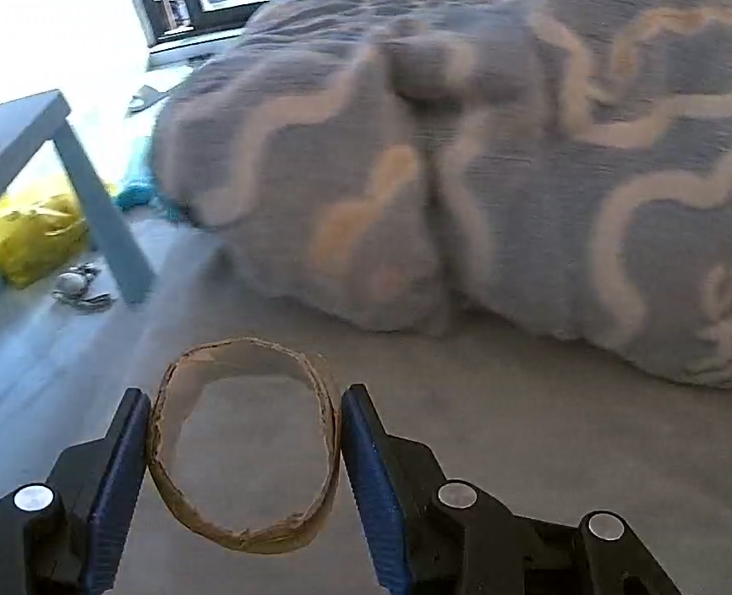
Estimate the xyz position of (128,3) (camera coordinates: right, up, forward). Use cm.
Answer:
(-97.3, 128.3, 181.3)

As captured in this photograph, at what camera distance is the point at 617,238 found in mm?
240

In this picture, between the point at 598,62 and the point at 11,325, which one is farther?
the point at 11,325

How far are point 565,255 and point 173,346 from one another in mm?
239

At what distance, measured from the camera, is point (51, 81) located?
135.6cm

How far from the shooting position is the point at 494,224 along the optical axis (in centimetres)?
25.6

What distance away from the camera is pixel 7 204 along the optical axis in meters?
0.996

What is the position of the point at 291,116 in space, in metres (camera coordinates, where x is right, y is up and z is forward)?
(-0.034, 0.086, 0.235)

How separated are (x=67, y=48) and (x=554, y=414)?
1.849 meters

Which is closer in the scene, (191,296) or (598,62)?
(598,62)

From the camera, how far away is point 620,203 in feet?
0.794

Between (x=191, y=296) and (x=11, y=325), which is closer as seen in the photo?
(x=191, y=296)

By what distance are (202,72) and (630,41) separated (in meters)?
0.261

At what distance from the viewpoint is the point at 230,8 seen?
201.9 cm

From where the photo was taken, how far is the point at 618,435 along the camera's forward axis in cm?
26.0

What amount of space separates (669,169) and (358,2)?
0.636 meters

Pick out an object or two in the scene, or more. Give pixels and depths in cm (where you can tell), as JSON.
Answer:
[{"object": "flattened cardboard ring", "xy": [246, 444]}, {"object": "blue cloud-patterned blanket", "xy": [584, 166], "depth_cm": 25.3}]

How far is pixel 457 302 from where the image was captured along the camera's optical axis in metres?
0.305
